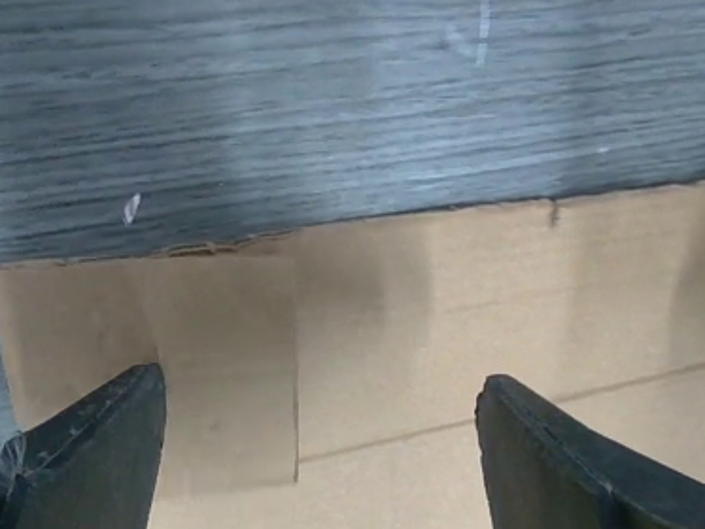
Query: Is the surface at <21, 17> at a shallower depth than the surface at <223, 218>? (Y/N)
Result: Y.
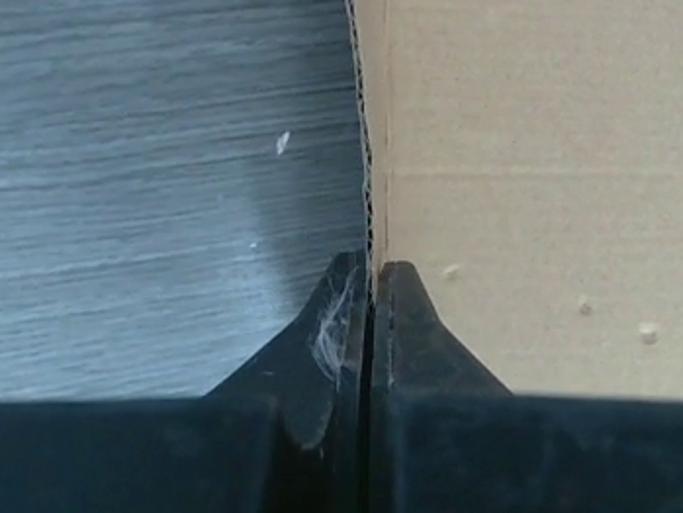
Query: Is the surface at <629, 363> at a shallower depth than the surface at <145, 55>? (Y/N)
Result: N.
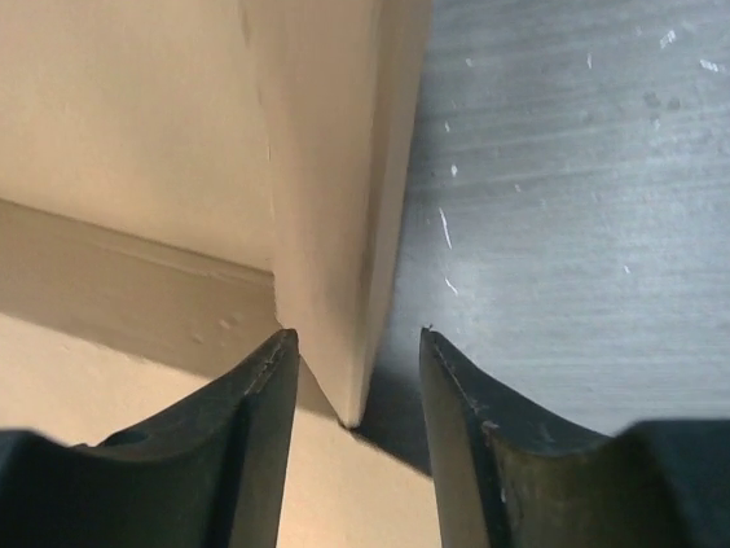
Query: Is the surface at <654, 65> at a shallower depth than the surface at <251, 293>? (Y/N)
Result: Y.
